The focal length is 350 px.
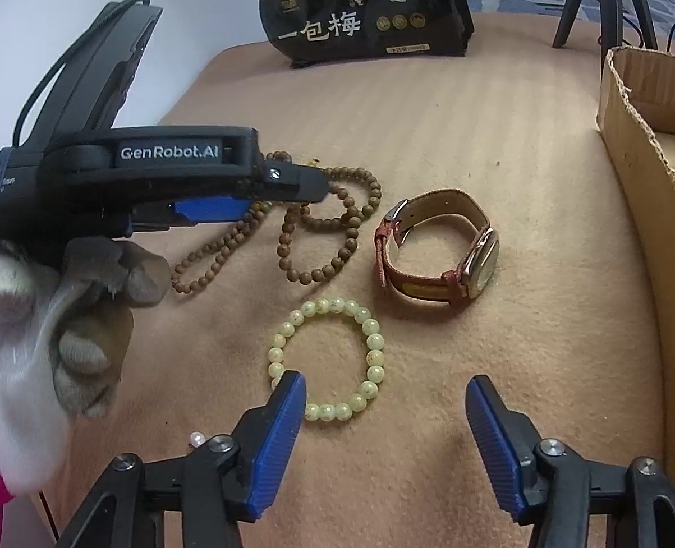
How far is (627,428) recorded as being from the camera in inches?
3.56

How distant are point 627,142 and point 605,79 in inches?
2.07

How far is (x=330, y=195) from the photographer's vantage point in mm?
221

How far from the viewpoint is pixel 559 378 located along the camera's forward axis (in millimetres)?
115

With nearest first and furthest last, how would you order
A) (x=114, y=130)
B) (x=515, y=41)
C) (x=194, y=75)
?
(x=114, y=130), (x=515, y=41), (x=194, y=75)

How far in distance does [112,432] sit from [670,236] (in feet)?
1.098

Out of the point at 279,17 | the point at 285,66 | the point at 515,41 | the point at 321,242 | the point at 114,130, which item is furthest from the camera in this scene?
the point at 285,66

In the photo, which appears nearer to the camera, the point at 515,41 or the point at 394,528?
the point at 394,528

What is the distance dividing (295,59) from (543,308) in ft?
1.341

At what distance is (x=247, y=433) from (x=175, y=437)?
0.124 m

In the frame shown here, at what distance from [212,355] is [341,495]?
10.8cm

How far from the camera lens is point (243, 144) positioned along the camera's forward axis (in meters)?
0.111

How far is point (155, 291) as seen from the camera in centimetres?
14.6

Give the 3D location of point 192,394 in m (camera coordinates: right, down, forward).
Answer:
(-0.086, 0.068, 0.180)

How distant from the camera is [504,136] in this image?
197 millimetres

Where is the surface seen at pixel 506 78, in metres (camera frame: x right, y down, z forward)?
(0.139, -0.171, 0.236)

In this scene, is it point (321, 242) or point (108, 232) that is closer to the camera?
point (108, 232)

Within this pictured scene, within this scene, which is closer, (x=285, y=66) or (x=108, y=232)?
(x=108, y=232)

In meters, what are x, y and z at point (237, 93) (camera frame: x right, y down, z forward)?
(-0.140, -0.241, 0.406)

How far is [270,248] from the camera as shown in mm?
214

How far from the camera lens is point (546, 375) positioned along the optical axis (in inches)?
4.62

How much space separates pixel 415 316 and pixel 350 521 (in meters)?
0.097

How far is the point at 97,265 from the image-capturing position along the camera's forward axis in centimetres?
11.5
